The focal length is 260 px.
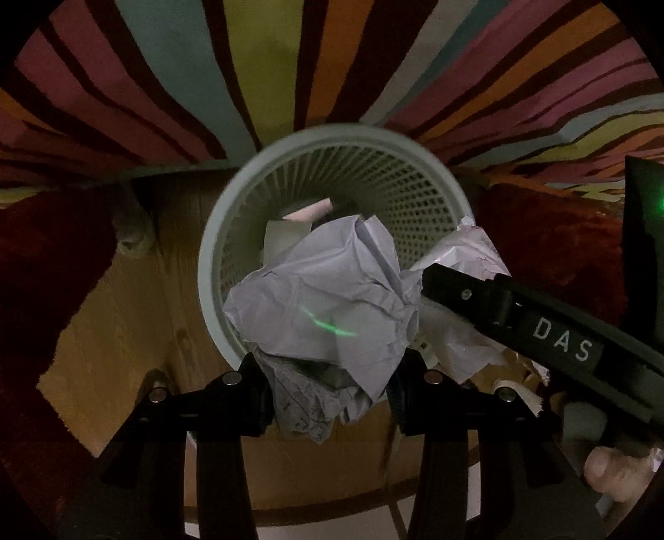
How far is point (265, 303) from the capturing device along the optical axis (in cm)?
8.4

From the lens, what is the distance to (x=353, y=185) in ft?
1.00

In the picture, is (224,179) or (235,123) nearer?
(235,123)

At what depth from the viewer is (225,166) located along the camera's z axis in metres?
0.27

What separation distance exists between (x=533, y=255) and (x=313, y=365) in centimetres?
27.4

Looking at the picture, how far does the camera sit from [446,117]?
14.7 cm

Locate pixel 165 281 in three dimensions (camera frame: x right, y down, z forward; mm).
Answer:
(-286, 20, 374)

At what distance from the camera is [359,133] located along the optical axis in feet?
0.58

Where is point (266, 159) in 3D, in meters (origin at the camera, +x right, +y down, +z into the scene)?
(-0.046, -0.078, 0.165)

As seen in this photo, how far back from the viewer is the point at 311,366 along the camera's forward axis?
8.3cm

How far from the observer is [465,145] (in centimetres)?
20.3

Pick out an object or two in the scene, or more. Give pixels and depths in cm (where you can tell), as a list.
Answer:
- striped cover [291, 62]: 9.0 cm
- wooden floor [137, 316]: 36.7 cm
- crumpled white paper ball [328, 308]: 8.0 cm
- pale green mesh waste basket [233, 216]

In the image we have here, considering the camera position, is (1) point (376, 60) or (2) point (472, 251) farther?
(2) point (472, 251)

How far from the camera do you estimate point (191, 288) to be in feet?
1.27

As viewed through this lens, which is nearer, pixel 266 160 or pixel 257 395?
pixel 257 395

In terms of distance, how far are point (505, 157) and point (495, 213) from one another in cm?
9.2

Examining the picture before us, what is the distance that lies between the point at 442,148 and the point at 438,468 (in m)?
0.26

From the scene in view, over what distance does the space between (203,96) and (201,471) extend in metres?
0.16
